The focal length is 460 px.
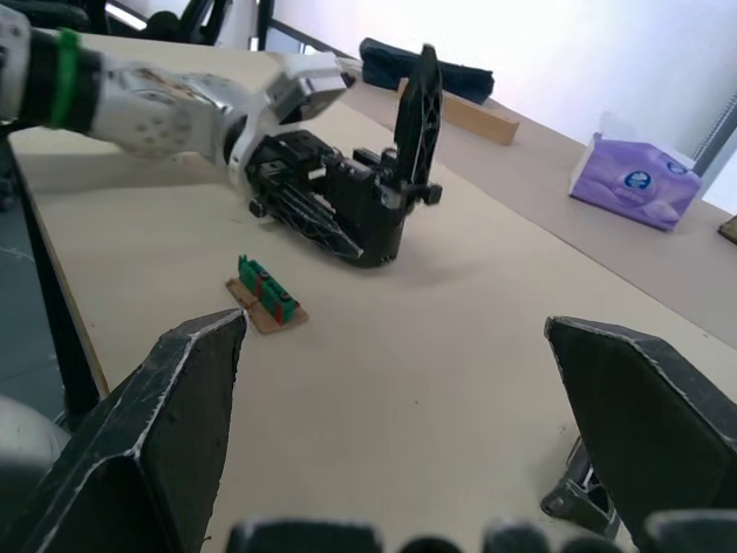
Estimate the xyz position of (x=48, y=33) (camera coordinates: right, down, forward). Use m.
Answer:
(-0.193, -0.147, 0.276)

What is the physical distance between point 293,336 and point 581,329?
17.7cm

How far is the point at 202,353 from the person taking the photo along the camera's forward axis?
77mm

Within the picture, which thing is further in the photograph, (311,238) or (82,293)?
(311,238)

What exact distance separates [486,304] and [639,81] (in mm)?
797

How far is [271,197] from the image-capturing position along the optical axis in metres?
0.317

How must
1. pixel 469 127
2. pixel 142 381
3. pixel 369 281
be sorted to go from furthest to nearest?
pixel 469 127 > pixel 369 281 > pixel 142 381

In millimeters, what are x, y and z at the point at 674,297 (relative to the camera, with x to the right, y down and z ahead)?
(258, 17, 385)

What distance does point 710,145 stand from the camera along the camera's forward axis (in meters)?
0.785

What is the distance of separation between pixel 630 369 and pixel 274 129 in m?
0.287

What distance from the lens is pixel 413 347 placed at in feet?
0.853

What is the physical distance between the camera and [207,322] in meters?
0.088

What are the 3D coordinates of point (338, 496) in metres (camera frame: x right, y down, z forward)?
(-0.012, 0.086, 0.180)

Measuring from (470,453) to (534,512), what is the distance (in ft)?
0.113

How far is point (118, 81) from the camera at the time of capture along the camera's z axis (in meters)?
0.293

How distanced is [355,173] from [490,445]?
170 mm

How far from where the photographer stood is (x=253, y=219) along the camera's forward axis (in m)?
0.331

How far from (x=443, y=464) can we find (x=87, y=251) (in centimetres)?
22.3

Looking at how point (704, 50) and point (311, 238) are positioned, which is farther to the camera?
point (704, 50)

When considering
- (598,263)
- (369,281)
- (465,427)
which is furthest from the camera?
(598,263)

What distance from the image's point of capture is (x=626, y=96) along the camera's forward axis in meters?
0.875

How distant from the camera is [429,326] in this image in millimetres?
279

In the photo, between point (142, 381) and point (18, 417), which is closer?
point (142, 381)
